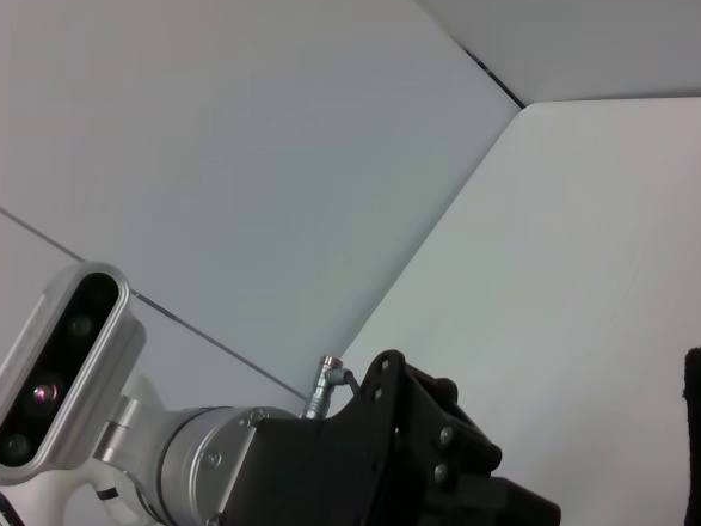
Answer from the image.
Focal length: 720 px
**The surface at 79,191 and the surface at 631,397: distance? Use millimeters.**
501

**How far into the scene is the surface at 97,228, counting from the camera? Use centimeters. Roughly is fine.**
69

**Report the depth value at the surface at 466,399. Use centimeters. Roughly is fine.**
57

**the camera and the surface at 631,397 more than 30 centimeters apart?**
Yes.

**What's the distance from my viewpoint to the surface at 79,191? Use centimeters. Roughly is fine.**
67

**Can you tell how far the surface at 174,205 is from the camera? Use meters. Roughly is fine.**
0.71

